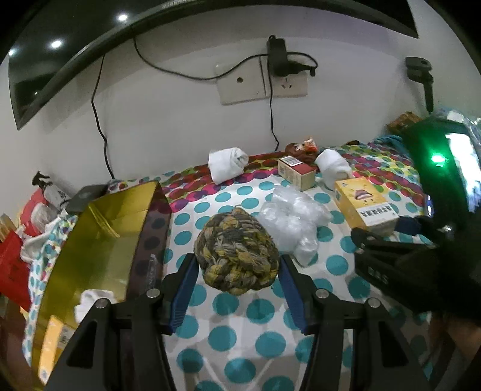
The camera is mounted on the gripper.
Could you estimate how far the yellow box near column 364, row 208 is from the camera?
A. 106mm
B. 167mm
B.
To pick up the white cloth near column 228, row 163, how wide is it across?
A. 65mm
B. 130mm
A.
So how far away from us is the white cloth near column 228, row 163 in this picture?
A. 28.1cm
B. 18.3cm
A.
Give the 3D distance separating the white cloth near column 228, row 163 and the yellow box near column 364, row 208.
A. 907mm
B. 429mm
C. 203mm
C.
